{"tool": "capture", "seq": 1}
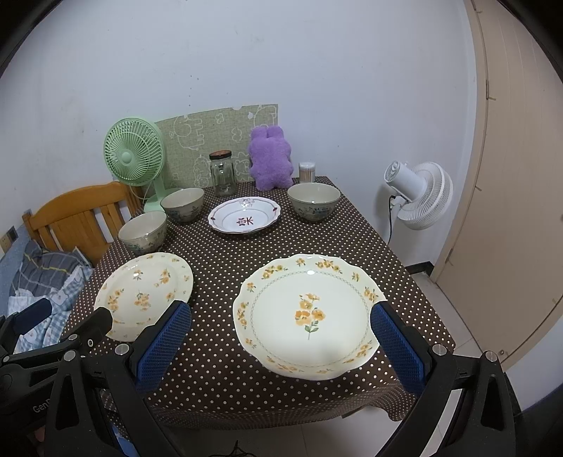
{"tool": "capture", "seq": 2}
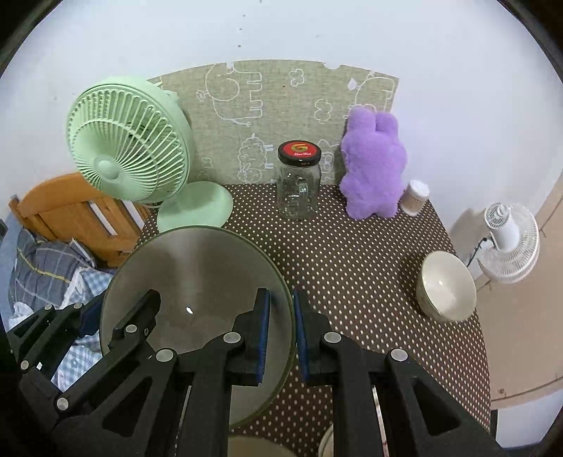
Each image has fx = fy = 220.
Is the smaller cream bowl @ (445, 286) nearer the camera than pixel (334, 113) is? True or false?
True.
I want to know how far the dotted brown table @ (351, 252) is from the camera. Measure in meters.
0.375 metres.
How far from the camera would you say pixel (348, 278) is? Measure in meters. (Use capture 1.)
0.332 metres.
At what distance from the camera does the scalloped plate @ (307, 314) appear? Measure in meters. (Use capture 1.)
0.300 metres.
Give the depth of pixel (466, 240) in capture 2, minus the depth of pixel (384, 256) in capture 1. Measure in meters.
0.285 metres.
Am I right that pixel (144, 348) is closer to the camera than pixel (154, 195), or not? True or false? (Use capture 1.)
True.
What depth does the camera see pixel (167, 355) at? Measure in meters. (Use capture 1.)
0.079 metres.
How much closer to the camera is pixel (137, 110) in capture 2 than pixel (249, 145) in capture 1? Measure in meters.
0.544 metres.
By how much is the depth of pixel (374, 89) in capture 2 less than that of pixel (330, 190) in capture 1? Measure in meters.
0.210 metres.
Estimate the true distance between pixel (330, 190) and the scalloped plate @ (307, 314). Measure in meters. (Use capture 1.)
0.333 metres.
